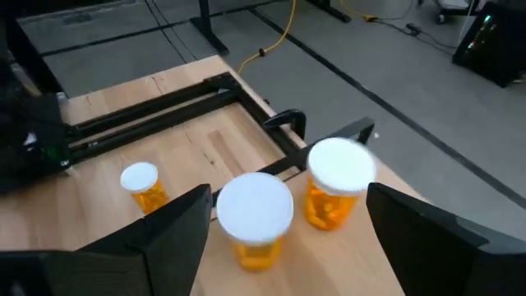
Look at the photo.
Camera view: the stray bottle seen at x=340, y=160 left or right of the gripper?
right
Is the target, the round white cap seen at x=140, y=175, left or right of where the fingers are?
left
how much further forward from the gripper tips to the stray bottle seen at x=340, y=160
6.6 centimetres
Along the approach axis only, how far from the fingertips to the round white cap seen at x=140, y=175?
21.2 centimetres
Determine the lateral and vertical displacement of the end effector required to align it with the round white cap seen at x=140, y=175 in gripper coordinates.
left: 17.7 centimetres, down: 9.7 centimetres
